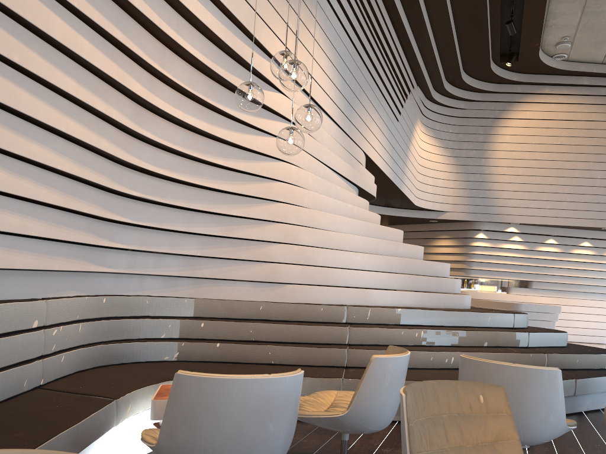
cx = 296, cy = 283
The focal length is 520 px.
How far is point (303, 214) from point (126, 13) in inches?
93.0

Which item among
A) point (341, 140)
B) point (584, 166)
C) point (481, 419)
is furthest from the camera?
point (584, 166)

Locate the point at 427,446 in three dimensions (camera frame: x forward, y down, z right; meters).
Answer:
(2.00, 0.62, 0.50)

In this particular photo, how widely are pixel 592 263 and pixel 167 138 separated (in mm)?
12101

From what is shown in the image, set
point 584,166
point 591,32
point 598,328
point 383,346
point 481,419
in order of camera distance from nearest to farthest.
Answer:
1. point 481,419
2. point 383,346
3. point 591,32
4. point 584,166
5. point 598,328

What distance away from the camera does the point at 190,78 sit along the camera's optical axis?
351 cm

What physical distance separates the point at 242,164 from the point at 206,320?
1341 mm

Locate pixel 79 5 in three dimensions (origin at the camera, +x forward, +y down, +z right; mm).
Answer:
(2484, -1327, -1035)

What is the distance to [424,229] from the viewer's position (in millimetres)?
13148

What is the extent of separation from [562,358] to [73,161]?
4.92m

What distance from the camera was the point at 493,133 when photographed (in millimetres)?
11807

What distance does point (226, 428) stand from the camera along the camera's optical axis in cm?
197

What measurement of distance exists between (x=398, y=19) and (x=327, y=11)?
338cm

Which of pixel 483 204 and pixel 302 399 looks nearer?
pixel 302 399

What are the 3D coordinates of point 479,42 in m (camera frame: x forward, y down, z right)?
(9.76, -4.52, 3.41)

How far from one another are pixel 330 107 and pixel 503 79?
7.63m

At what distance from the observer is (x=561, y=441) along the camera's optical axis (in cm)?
412

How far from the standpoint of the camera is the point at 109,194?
343cm

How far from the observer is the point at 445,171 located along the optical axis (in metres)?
11.9

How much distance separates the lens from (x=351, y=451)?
3521 mm

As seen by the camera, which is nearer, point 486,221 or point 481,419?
point 481,419

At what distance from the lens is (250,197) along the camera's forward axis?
453 cm

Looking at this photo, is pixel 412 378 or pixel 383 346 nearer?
pixel 412 378
